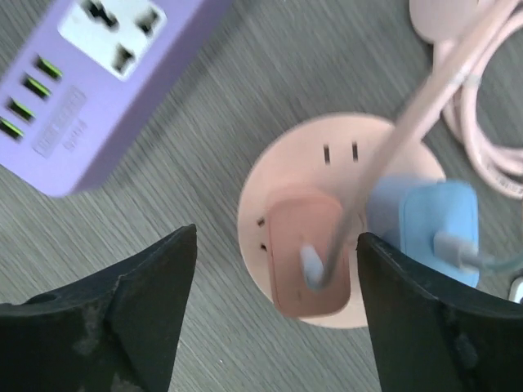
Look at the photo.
do i go right to grab the light-blue plug at column 433, row 224? Reply YES or NO.
Answer: YES.
In which lateral direction, left or right, does the pink plug at column 306, row 260 sit relative to the gripper?
Answer: Right for the pink plug at column 306, row 260.
How much farther forward along the gripper's axis is the round pink socket hub at column 293, row 159 than the fingertips in centimetres?
Answer: The round pink socket hub at column 293, row 159 is 3.1 cm ahead.
What's the depth to the light-blue plug at column 433, row 224 in centimetres?
Answer: I'd estimate 11.6 cm.
